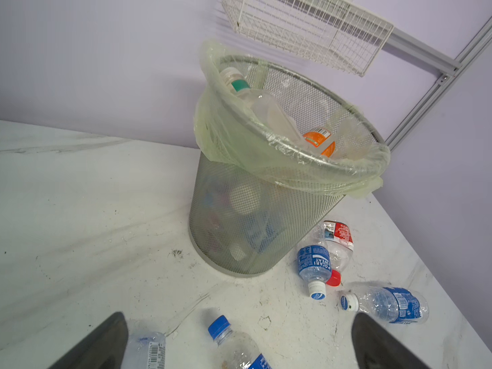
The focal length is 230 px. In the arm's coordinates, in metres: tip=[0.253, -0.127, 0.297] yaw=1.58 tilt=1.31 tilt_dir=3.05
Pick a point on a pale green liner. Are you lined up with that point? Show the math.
Pale green liner: pixel (239, 146)
Spot straight below the gripper: below the image
Error right in the image ≈ 0.007 m
Error up in the image ≈ 0.178 m
Image right, in the arm's axes = (cos(yaw), sin(yaw)) = (cos(1.58), sin(1.58)) = (-0.009, 1.000)
Image up, in the arm's axes = (-sin(yaw), cos(yaw)) = (-1.000, -0.009)
Move = error right × image right + error up × image up = 0.007 × (-0.009, 1.000) + 0.178 × (-1.000, -0.009) = (-0.178, 0.005) m
Goal = tip + move = (0.253, -0.127) + (-0.178, 0.005) = (0.075, -0.122) m
Length of the move = √((-0.178)² + 0.005²) = 0.178 m
Lined up (within 0.02 m)? 0.178 ≥ 0.02, so no
